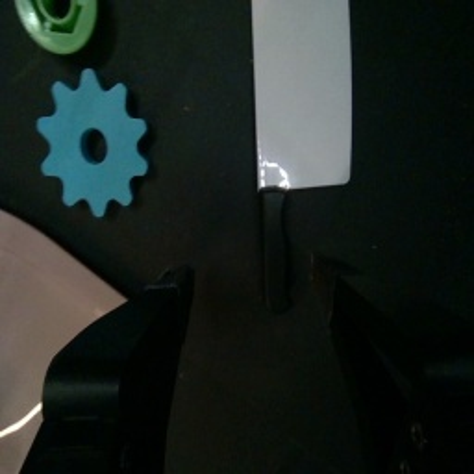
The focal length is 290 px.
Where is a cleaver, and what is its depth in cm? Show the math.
Position in the image: (302, 95)
Opposite edges: (258, 156), (349, 153)
Size in the image = √((349 − 258)² + (156 − 153)²) = 91 px
Physical size ≈ 5.4 cm
Depth = focal length × physical size ÷ size in the image = 290 × 5.4 ÷ 91 = 17.2 cm
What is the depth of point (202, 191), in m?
0.171
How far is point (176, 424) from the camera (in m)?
0.193
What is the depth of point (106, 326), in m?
0.087
